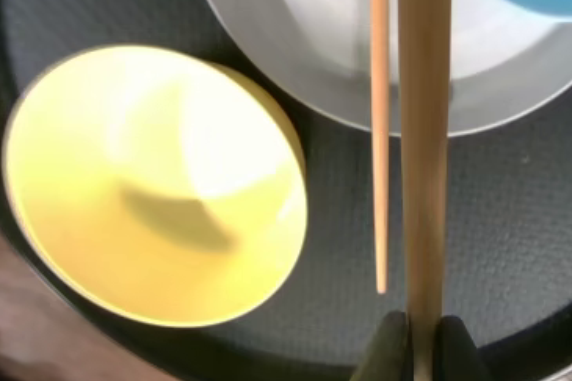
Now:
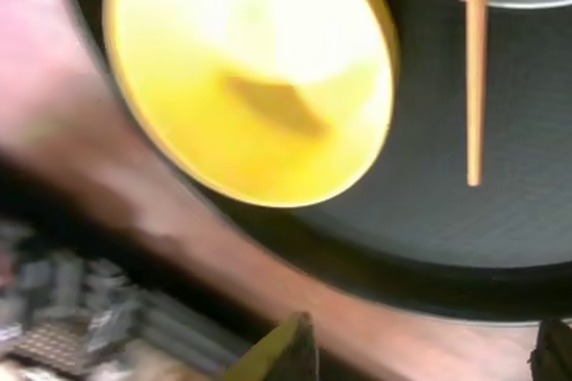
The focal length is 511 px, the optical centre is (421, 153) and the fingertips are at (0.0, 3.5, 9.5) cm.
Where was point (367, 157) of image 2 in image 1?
[284, 269]
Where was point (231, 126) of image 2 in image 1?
[129, 243]
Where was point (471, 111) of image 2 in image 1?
[379, 222]
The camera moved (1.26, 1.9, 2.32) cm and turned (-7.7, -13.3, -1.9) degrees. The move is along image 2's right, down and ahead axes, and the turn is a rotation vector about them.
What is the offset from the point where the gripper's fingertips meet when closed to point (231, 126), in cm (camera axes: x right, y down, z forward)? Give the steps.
In image 1: (129, 243)
Lens distortion: small
With the camera's turn undone = (129, 243) rotated by (7.7, 13.3, 1.9) degrees = (271, 161)
Shift in x = 271 - 231 = 40 px
Pixels from centre = 271 - 421 = -150 px
Depth = (focal length × move right - pixels from centre × move ahead) / shift = (511 × 1.26 - (-150) × 2.32) / 40 = (643.86 - (-348)) / 40 = 991.86 / 40 = 24.8 cm
Right of the camera = (x - centre x) × depth / focal length = (231 - 421) × 24.8 / 511 = -9.2 cm
Down from the camera = (y - centre y) × depth / focal length = (126 - 153) × 24.8 / 511 = -1.3 cm
From the fingertips = (right, down, depth) - fingertips = (-9.2, -1.3, 24.8) - (0.0, 3.5, 9.5) = (-9.2, -4.8, 15.3) cm
If I closed now, would that point be between the fingertips? no
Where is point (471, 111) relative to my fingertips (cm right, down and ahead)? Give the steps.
In image 1: (379, 222)
Lens distortion: small
With the camera's turn undone = (379, 222) rotated by (7.7, 13.3, 1.9) degrees = (497, 153)
Shift in y = 153 - 111 = 42 px
Pixels from centre = 153 - 153 = 0 px
Depth = (focal length × move down - pixels from centre × move ahead) / shift = (511 × 1.9 - 0 × 2.32) / 42 = (970.9 - 0) / 42 = 970.9 / 42 = 23.1 cm
Right of the camera = (x - centre x) × depth / focal length = (471 - 421) × 23.1 / 511 = 2.3 cm
Down from the camera = (y - centre y) × depth / focal length = (111 - 153) × 23.1 / 511 = -1.9 cm
From the fingertips = (right, down, depth) - fingertips = (2.3, -1.9, 23.1) - (0.0, 3.5, 9.5) = (2.3, -5.4, 13.6) cm
If I closed now, would that point be between the fingertips? no
